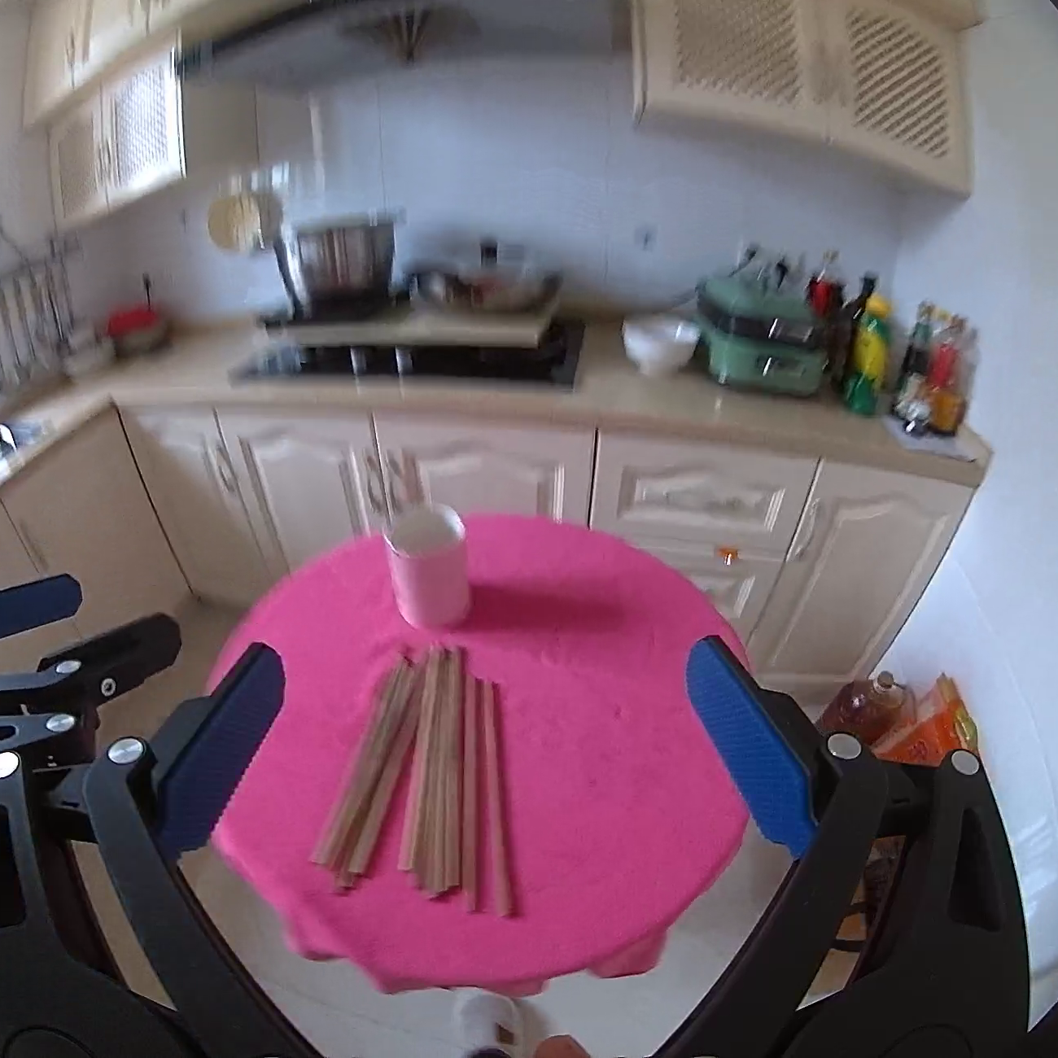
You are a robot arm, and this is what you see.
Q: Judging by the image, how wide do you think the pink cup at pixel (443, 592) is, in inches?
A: about 3.1 in
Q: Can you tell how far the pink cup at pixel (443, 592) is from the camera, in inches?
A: about 20.2 in
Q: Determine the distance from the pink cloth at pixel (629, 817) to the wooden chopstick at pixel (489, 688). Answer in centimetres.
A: about 18.7 cm
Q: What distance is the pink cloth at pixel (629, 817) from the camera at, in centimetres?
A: about 34.3 cm
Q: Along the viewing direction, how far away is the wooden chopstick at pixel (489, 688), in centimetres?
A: about 46.7 cm
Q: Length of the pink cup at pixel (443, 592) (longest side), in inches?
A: about 5.2 in
